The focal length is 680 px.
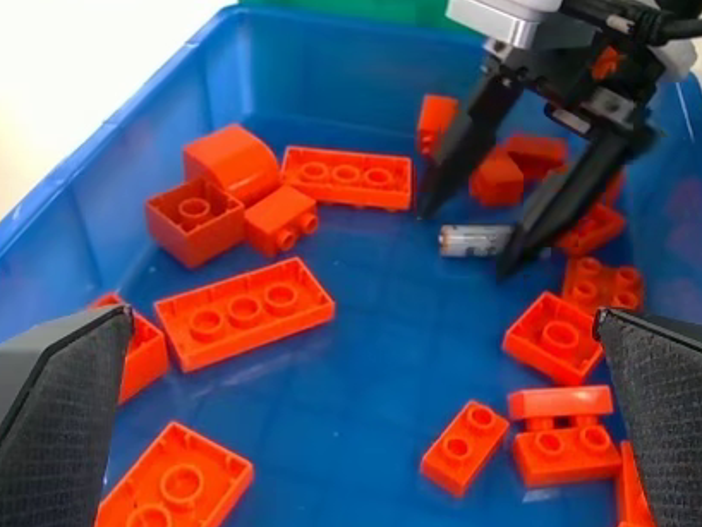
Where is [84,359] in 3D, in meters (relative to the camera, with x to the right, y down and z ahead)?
(-0.032, 0.012, 0.079)

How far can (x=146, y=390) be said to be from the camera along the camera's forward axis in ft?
0.75

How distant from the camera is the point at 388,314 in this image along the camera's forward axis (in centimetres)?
26.2

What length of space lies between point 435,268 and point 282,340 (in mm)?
74

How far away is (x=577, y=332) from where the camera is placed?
0.813ft

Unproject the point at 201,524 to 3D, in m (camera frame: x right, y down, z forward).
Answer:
(-0.042, 0.073, 0.184)

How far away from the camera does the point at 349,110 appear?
0.36m

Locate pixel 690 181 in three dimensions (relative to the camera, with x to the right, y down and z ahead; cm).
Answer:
(12.9, -3.1, 26.6)

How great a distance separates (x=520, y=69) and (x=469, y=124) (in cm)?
3.3

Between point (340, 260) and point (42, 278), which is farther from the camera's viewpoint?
point (340, 260)

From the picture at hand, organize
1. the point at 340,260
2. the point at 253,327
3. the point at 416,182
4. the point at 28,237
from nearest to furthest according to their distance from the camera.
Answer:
the point at 28,237, the point at 253,327, the point at 340,260, the point at 416,182

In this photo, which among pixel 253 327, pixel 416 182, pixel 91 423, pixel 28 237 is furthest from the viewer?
pixel 416 182

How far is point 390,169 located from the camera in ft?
1.06

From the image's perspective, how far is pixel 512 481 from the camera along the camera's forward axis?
0.21 m

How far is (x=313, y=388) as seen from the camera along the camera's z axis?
234 mm

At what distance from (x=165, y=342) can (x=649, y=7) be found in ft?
0.61

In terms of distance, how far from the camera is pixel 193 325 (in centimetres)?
23.7

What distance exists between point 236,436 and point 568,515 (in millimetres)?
106

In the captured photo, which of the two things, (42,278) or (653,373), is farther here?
(42,278)

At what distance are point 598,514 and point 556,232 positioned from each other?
10.9cm

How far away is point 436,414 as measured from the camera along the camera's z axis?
0.23m

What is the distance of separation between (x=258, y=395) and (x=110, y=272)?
7.7 cm

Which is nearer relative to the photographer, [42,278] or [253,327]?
[42,278]
